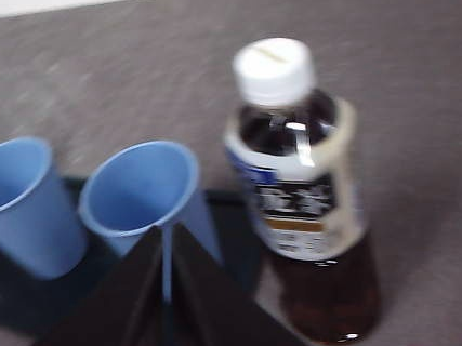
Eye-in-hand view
Operator: The blue cup located at (5, 173) sits on which side of the fingers, left or right?
Robot: left
Operator: How far is the bottle located at (289, 138) in front of your fingers, counting only the direction they point?
Robot: 96 millimeters
Operator: Teleop check — nudging the hand 200 millimeters forward, would it still be short of the blue cup located at (5, 173)? Yes or no?
Robot: yes
Operator: Does the bottle located at (289, 138) appear on the right-hand side relative to the gripper? Yes or no?
Robot: yes
